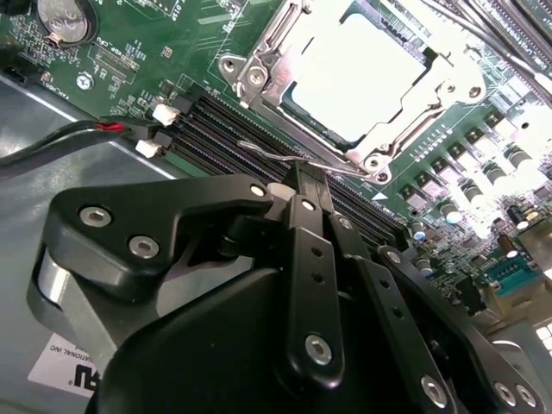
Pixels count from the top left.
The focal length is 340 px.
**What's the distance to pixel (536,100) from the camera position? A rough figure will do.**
0.15 meters

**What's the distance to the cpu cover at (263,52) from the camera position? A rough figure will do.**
0.14 meters

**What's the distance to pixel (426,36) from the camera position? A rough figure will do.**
0.14 meters

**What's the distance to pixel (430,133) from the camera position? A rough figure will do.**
0.16 meters

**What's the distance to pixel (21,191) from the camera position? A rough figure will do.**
0.12 meters

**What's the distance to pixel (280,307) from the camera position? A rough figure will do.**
0.08 meters

